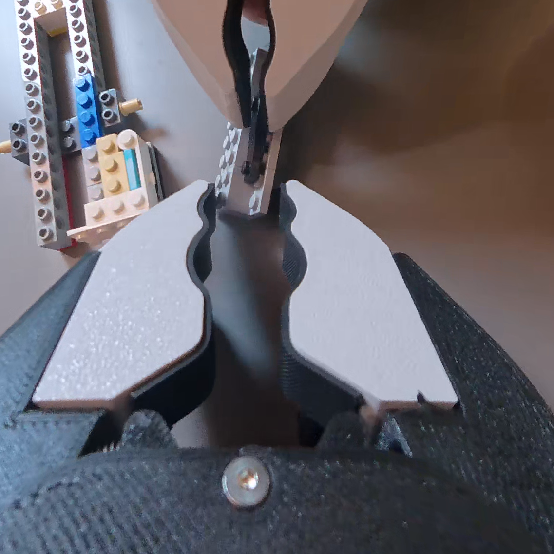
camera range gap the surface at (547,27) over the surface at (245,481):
8.3 centimeters.
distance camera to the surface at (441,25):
14.5 centimeters.
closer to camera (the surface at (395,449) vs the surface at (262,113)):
The surface at (395,449).
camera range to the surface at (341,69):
14.8 centimeters.
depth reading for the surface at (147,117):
15.5 centimeters.
